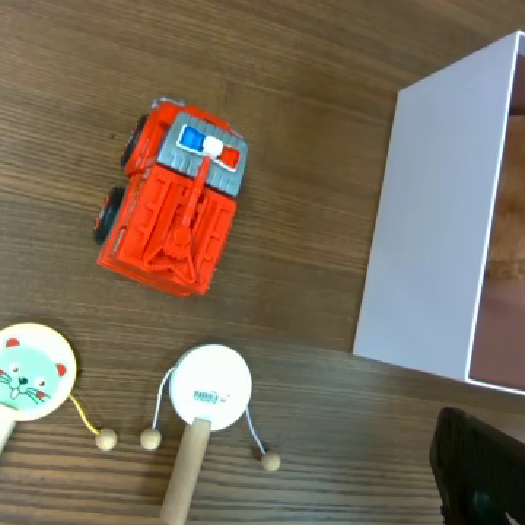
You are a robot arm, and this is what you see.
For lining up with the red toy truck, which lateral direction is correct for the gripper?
left

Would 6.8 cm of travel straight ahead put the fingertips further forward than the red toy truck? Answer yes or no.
no

